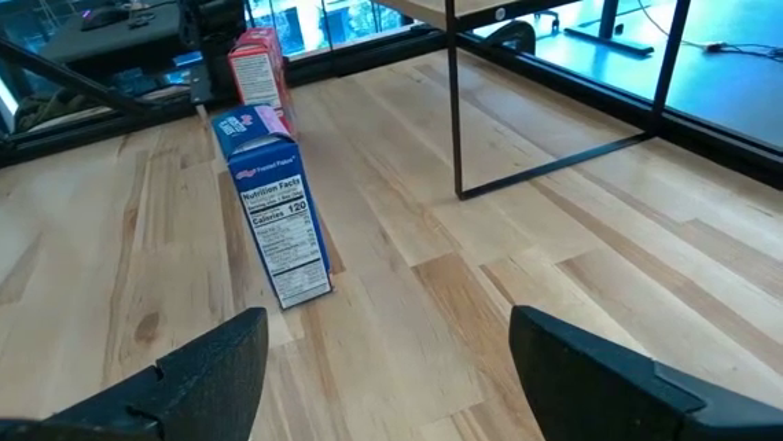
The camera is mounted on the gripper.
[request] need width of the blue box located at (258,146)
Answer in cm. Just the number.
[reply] 3.9
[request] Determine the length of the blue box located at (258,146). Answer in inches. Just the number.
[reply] 5.3
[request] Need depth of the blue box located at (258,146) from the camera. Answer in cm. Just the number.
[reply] 24.8
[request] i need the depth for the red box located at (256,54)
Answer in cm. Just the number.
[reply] 43.3
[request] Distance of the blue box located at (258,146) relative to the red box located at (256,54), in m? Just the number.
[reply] 0.232
